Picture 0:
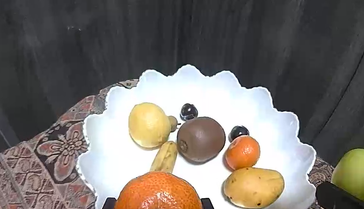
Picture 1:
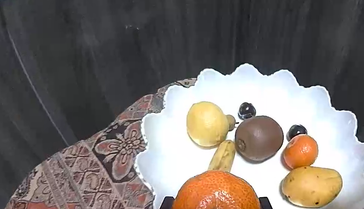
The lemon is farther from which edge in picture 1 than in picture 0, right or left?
left
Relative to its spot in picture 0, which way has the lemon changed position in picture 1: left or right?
right
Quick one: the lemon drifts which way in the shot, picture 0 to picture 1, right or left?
right
